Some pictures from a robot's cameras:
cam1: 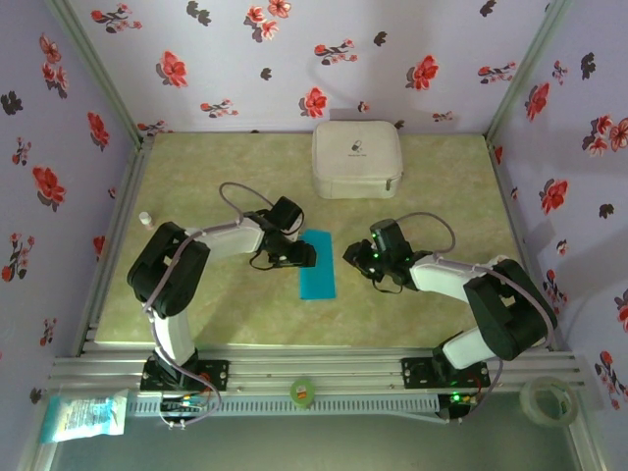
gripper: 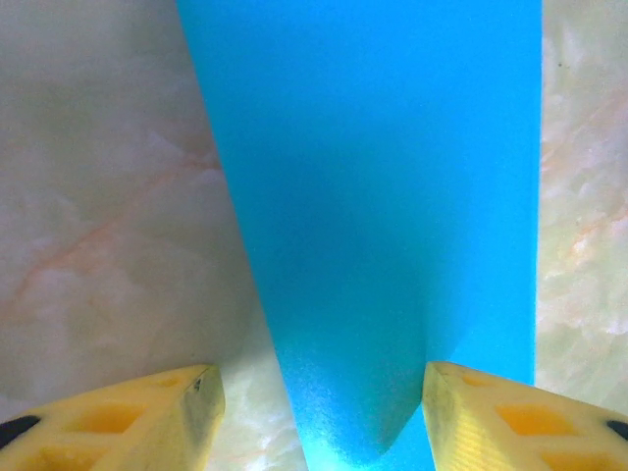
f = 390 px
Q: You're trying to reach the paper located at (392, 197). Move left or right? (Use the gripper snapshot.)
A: right
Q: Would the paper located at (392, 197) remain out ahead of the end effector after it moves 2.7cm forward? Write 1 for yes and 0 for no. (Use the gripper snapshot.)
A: 0
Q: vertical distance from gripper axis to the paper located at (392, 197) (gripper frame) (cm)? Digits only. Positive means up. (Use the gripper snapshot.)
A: 3.6
